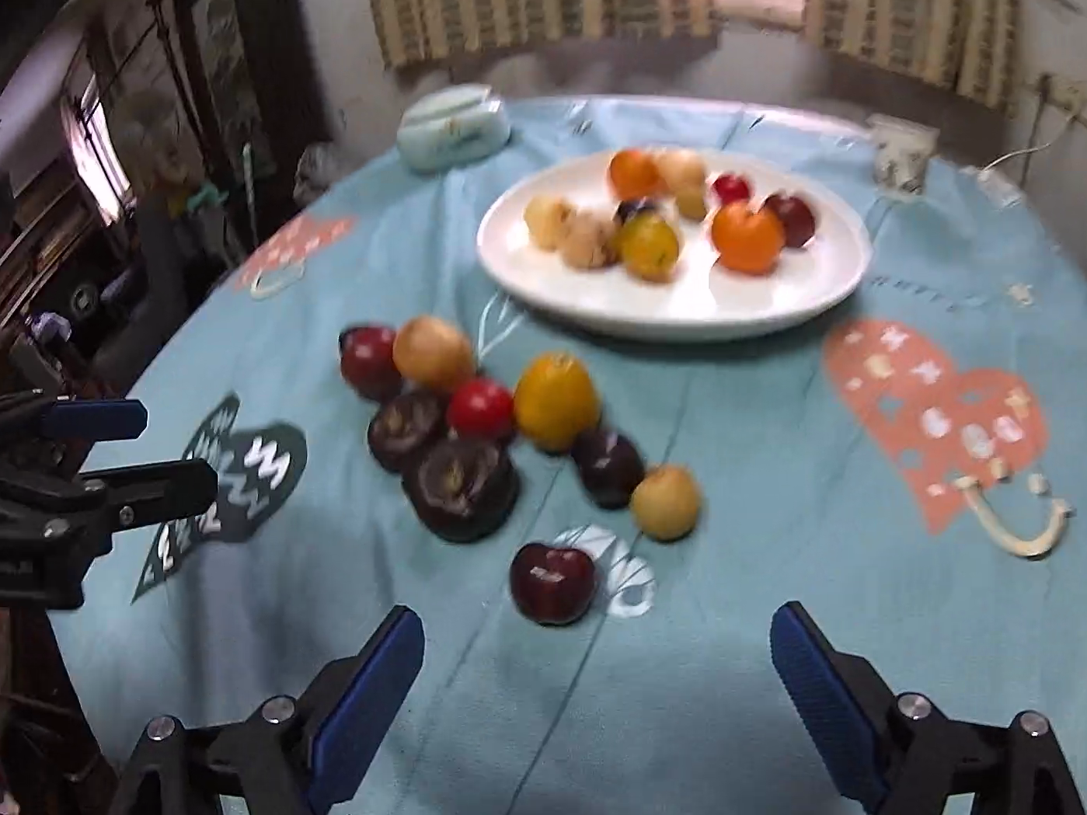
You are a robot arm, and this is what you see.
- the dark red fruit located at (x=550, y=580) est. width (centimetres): 3.0
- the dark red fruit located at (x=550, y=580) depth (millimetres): 159
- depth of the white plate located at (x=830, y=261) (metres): 0.259
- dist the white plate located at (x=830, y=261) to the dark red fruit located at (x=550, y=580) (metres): 0.261
